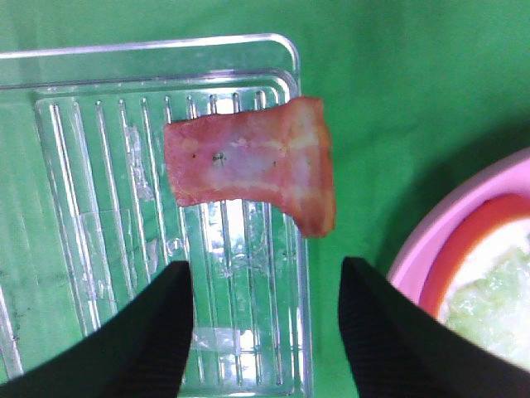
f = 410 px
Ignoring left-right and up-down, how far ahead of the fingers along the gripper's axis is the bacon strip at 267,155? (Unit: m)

0.079 metres

